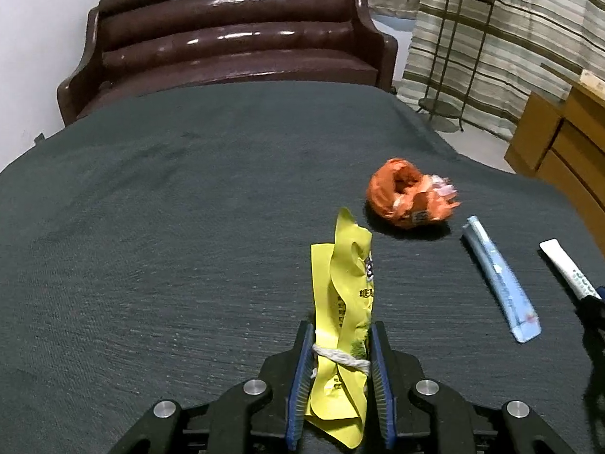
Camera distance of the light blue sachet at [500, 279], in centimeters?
16.7cm.
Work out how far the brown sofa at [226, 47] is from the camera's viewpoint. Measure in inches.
I'd estimate 53.3in.
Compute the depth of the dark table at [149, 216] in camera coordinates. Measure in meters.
0.180m or so.
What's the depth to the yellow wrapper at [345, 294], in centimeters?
Estimated at 11.2cm.
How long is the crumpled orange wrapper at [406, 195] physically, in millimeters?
Estimated 58mm.
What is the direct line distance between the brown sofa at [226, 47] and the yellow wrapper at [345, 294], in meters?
Just about 1.910m.
